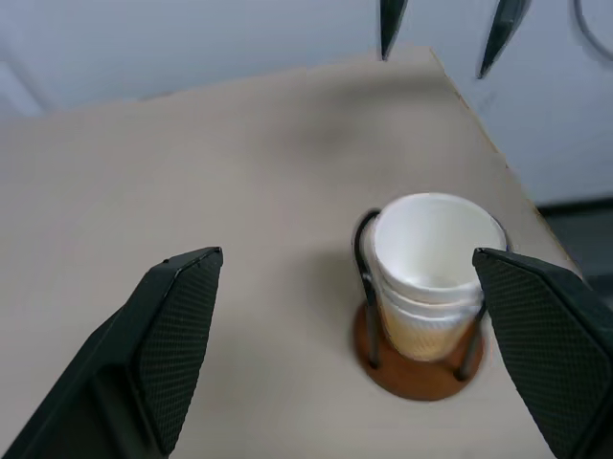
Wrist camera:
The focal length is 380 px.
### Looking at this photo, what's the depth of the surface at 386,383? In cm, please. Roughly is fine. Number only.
28

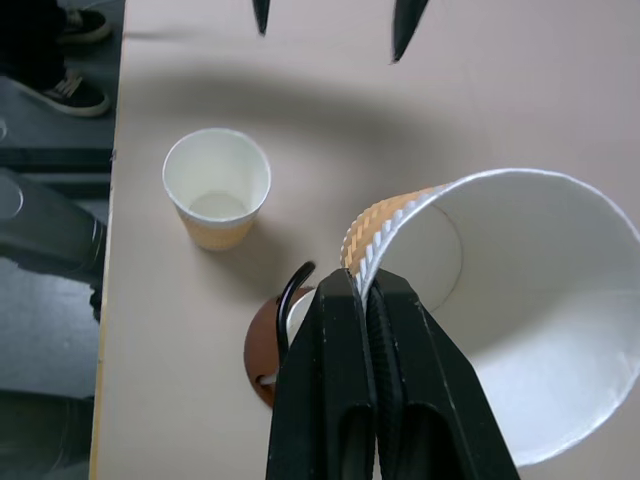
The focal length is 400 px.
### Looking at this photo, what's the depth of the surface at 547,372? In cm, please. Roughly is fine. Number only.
10

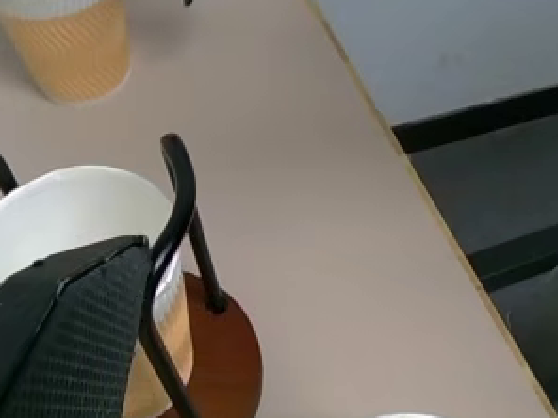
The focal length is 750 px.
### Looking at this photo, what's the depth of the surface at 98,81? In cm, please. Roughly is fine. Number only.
41

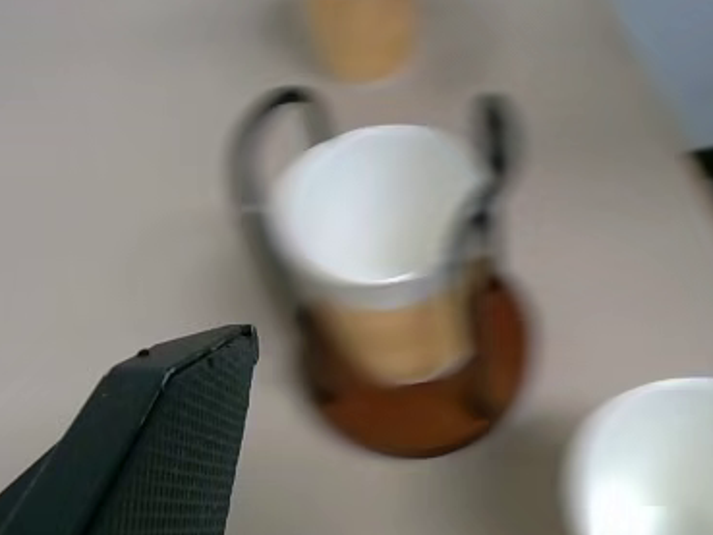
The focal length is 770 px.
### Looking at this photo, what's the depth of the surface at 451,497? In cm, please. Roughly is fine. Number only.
29

